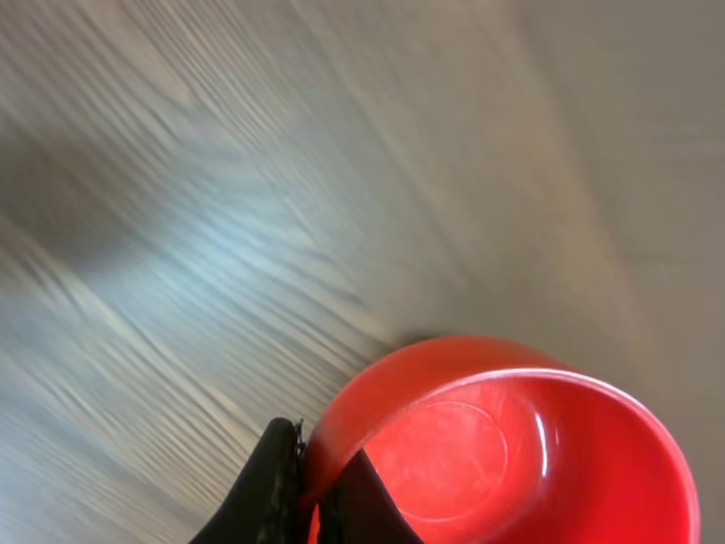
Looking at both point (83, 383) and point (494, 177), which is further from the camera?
point (494, 177)

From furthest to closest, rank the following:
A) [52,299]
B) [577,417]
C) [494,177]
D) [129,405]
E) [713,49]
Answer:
[494,177], [713,49], [129,405], [52,299], [577,417]

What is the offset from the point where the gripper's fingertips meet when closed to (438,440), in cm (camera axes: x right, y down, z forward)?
(2.5, 0.1, 0.9)

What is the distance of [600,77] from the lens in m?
0.402

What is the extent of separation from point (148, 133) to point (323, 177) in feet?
0.385

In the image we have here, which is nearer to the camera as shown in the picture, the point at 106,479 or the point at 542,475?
the point at 542,475

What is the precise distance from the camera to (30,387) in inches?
10.39

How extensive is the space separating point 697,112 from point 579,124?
0.091 m

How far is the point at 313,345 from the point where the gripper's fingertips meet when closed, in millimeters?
265

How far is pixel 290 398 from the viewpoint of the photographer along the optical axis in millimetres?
355

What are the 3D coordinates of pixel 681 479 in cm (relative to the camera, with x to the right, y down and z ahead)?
(5.9, 3.9, 9.6)

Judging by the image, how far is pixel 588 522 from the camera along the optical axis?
107 mm

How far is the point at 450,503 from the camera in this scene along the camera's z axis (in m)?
0.107

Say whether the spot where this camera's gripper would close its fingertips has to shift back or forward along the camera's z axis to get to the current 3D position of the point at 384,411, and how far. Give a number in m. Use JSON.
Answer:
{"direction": "back", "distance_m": 0.021}

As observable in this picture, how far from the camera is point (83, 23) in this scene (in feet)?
0.813

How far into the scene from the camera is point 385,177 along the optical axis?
36.6cm

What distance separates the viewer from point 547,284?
18.91 inches

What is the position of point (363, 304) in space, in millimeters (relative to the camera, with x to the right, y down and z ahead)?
(0, 25, 375)

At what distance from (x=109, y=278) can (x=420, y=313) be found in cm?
23.6

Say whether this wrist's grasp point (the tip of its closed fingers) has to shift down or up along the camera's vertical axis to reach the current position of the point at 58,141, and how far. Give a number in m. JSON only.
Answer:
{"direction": "up", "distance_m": 0.105}

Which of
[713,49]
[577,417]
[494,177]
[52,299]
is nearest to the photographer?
[577,417]

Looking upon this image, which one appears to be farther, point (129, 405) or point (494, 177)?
point (494, 177)

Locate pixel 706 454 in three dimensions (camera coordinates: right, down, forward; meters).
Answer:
(0.472, 0.251, 0.714)

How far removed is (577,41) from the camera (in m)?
0.390

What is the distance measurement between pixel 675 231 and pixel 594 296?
3.69 inches

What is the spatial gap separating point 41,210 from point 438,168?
0.275 meters

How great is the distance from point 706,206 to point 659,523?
16.30 inches
